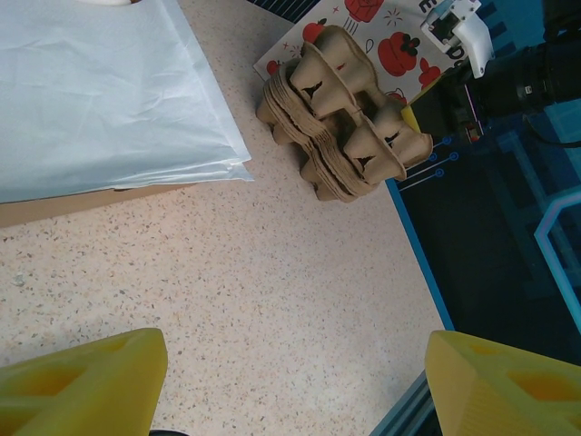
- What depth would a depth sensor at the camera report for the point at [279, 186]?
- Roughly 49.8 cm.
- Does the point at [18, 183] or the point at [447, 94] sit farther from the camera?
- The point at [447, 94].
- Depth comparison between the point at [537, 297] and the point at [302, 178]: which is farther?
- The point at [537, 297].
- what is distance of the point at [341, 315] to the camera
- Roughly 49.1 cm.
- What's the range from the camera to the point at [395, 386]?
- Roughly 51.5 cm.
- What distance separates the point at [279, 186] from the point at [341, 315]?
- Roughly 20.0 cm.
